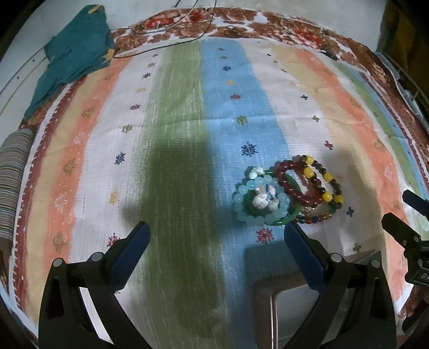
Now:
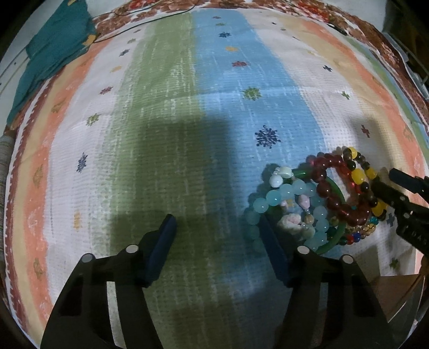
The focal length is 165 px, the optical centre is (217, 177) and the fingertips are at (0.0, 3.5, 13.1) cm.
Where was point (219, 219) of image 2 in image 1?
[216, 196]
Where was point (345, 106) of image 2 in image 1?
[312, 127]
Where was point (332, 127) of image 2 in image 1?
[296, 143]
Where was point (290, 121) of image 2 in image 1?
[265, 139]
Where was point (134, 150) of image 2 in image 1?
[160, 153]
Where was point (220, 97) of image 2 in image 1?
[220, 121]
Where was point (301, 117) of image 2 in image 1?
[273, 136]
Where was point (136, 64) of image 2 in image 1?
[158, 88]
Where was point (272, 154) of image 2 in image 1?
[251, 160]
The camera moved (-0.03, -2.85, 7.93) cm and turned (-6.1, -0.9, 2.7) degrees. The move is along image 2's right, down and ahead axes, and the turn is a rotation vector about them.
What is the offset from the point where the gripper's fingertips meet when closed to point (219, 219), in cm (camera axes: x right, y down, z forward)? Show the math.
Same point in image 1: (216, 196)
Lens distortion: small
Without the rotation = (216, 196) rotated by (6.1, 0.9, -2.7) degrees = (219, 178)
Disparity in y = 178 − 219 = -41 px
Pixels from centre = 178 − 177 = 1 px
Depth = (focal length × move down − pixels from centre × move ahead) / disparity = (165 × (-2.85) − 1 × 7.93) / (-41) = (-470.25 − 7.93) / (-41) = -478.18 / (-41) = 11.7 cm
Right of the camera = (x − centre x) × depth / focal length = (219 − 217) × 11.7 / 165 = 0.1 cm
Down from the camera = (y − centre y) × depth / focal length = (219 − 177) × 11.7 / 165 = 3.0 cm
From the fingertips = (right, down, depth) − fingertips = (0.1, 3.0, 11.7) − (0.0, 3.5, 13.1) = (0.1, -0.5, -1.4) cm
Between the fingers? yes
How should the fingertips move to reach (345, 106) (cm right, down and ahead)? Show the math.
Same point in image 1: (312, 127)
Lens distortion: too large to triangulate
Depth by eye ≈ 15.1 cm
Right of the camera ≈ 16.6 cm
Down from the camera ≈ -9.1 cm
From the fingertips = (right, down, depth) − fingertips = (16.6, -9.1, 15.1) − (0.0, 3.5, 13.1) = (16.6, -12.6, 2.0) cm
Between the fingers? no
